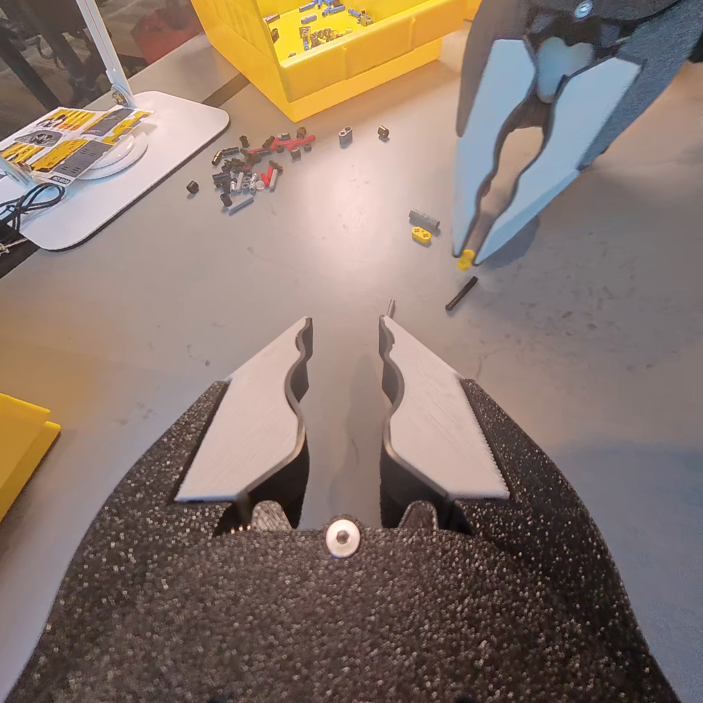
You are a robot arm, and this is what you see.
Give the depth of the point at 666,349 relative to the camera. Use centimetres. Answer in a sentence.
The point at 666,349 has a depth from the camera of 16.6 cm.

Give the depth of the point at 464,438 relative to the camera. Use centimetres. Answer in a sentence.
The point at 464,438 has a depth from the camera of 7.6 cm.

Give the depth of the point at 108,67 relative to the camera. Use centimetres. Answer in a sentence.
The point at 108,67 has a depth from the camera of 30.1 cm.

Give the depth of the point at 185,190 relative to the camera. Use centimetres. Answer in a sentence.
The point at 185,190 has a depth from the camera of 27.4 cm.

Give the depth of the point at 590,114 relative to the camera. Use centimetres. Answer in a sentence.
The point at 590,114 has a depth from the camera of 14.0 cm.

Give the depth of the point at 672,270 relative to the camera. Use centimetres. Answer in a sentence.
The point at 672,270 has a depth from the camera of 18.7 cm.

